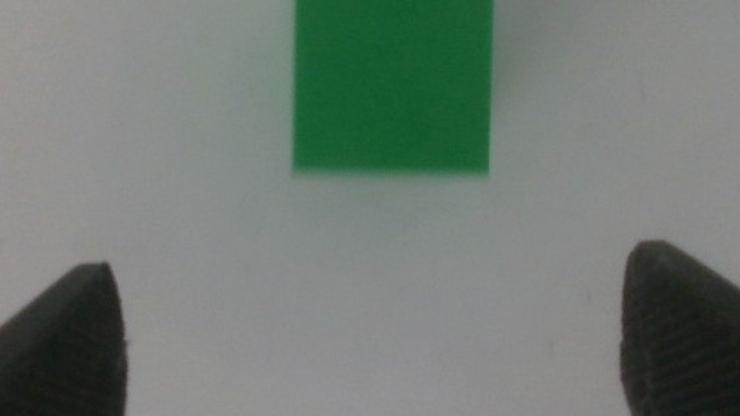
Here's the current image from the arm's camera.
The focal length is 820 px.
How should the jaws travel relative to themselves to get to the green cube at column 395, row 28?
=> 0.2 inches to the right; 0.8 inches up; 3.4 inches forward
